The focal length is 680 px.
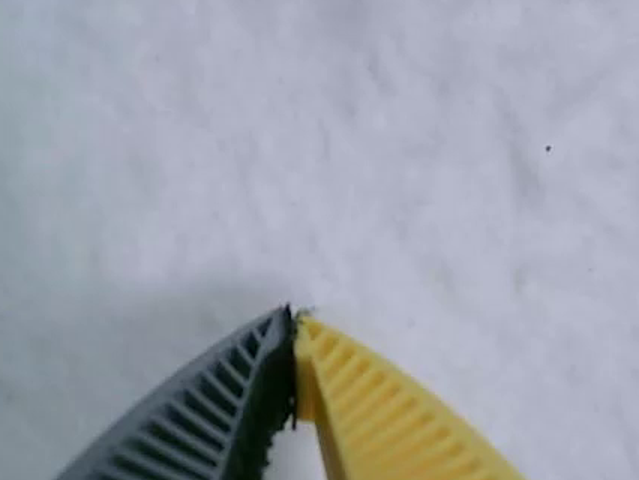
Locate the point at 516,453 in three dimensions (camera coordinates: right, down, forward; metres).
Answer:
(0.039, 0.043, 0.135)

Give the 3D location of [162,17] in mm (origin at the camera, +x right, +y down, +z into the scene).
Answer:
(-35, -50, 153)

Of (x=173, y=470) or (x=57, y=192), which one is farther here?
(x=57, y=192)

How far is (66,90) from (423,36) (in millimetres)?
81

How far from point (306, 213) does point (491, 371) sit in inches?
1.97

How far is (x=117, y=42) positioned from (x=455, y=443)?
11.4 cm

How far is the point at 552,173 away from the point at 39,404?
4.66 inches

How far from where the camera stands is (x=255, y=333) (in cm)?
11.9

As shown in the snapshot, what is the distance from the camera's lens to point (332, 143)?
0.146 meters

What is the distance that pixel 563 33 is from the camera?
0.143m

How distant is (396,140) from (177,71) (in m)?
0.051

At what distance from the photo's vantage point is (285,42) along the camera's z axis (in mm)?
149

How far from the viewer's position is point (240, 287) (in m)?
0.145

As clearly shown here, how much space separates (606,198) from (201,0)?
9.8 cm

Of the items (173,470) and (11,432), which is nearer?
(173,470)

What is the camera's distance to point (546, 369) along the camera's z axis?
0.447 ft

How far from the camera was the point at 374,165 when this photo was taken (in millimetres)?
144

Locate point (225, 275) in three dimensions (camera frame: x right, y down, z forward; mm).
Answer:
(-20, 7, 145)

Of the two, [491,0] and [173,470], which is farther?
[491,0]

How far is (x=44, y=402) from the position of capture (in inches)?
5.77

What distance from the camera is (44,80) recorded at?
155 mm
